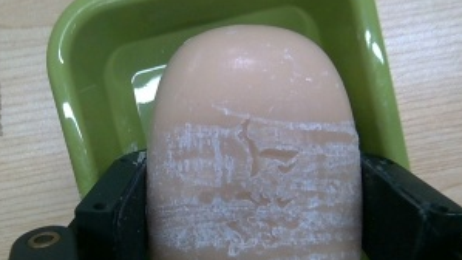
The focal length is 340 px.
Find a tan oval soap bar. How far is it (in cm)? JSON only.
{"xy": [255, 174], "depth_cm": 7.1}
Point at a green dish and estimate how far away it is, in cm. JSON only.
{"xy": [122, 27], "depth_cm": 10.2}
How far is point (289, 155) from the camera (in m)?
0.07
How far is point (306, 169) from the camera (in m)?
0.07
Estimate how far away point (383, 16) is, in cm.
12.6
